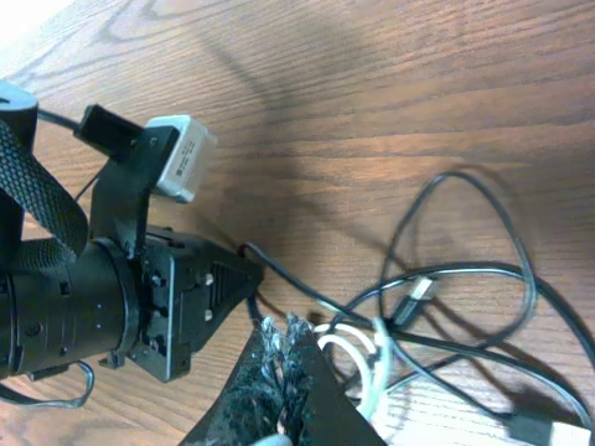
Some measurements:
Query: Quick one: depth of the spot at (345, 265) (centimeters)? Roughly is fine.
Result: It's 26 cm away.
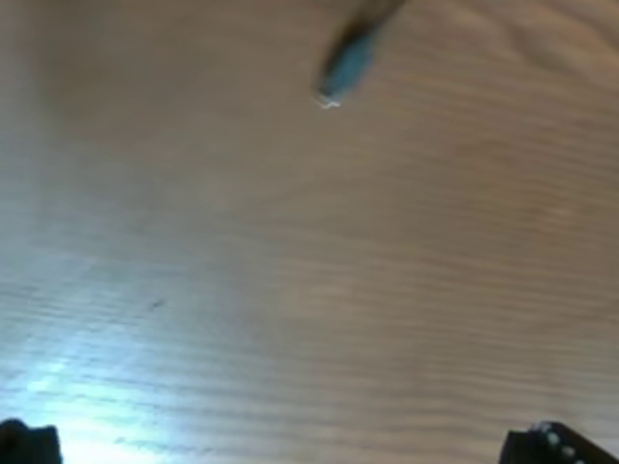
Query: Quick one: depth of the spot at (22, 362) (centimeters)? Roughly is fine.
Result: It's 21 cm away.
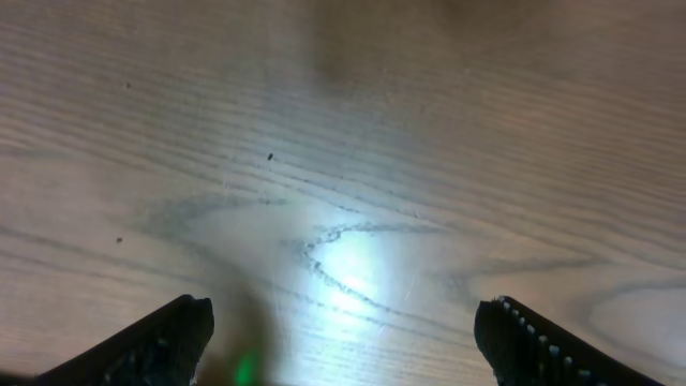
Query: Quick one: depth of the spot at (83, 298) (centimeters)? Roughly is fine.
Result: It's 25 cm away.
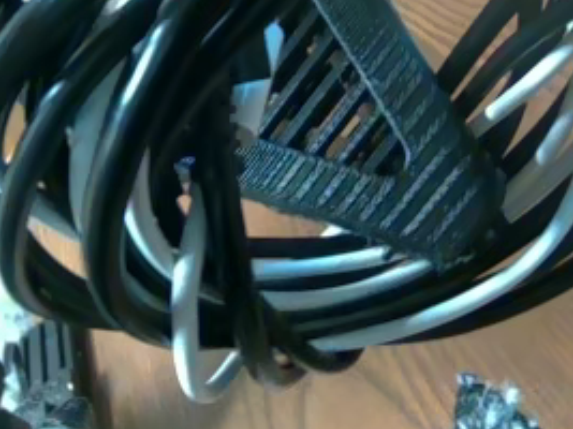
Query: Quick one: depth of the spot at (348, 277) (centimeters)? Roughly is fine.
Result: It's 12 cm away.
